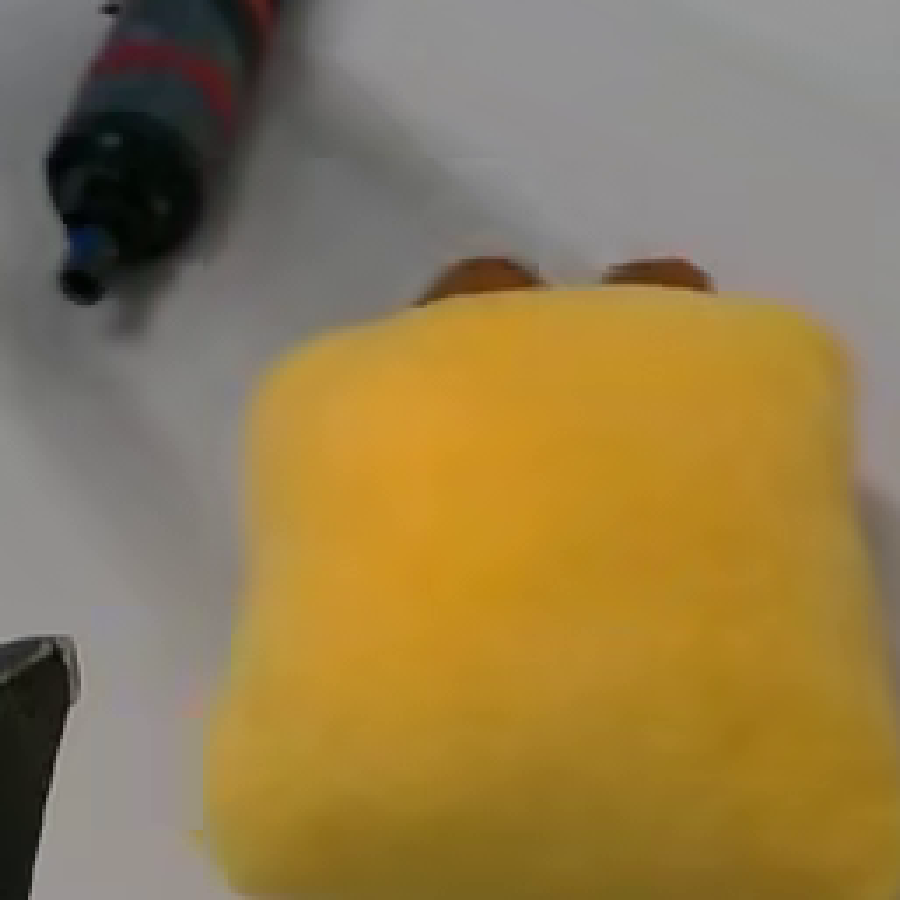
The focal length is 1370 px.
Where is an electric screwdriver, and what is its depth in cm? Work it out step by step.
Pixel: (176, 50)
Edges: (102, 36), (254, 99)
Apparent size = √((254 − 102)² + (99 − 36)²) = 165 px
Actual size ≈ 3.6 cm
Distance = focal length × actual size / apparent size = 1370 × 3.6 / 165 = 29.9 cm
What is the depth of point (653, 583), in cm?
15.9
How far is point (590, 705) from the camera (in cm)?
15.4
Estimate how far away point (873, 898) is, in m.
0.159
